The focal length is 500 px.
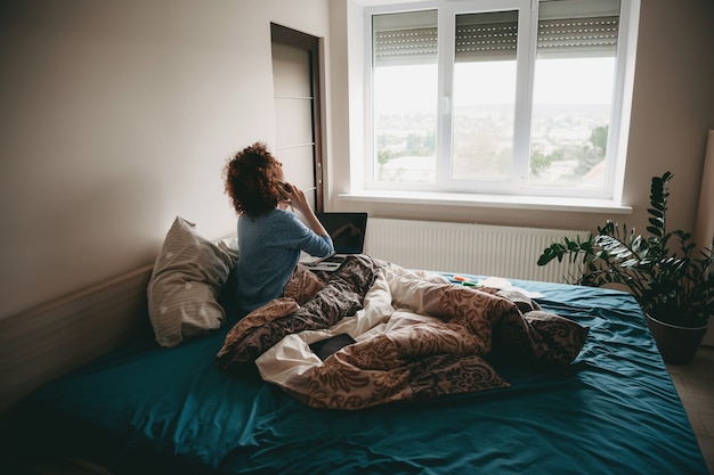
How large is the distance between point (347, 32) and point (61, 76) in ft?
7.24

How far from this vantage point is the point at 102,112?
183 cm

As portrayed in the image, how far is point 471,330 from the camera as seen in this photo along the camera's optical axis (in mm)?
1704

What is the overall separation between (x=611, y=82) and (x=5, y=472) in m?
3.66

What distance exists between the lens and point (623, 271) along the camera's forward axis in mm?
3088

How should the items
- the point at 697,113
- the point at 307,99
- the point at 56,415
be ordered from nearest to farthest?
the point at 56,415 → the point at 697,113 → the point at 307,99

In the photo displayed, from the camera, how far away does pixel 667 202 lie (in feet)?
9.80

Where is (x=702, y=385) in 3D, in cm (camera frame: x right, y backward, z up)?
(174, -250, -75)

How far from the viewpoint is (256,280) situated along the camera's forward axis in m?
2.04

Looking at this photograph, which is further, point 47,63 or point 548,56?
point 548,56

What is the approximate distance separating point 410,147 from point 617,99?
1.42 metres

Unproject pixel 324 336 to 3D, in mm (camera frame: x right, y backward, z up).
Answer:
(-115, -1756, -351)

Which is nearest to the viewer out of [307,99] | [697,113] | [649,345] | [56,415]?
[56,415]

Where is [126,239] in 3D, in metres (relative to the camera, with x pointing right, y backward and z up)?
(-0.92, -1.97, -0.01)

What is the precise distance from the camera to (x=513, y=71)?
341 cm

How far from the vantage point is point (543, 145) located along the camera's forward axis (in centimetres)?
346

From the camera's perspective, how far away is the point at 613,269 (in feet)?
9.03

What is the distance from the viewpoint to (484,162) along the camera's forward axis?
3.61 m

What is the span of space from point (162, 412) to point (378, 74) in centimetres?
302

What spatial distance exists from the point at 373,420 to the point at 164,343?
86 centimetres

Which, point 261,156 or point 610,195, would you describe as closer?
point 261,156

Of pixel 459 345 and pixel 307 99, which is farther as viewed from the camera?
pixel 307 99

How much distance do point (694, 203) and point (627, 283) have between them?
74 cm
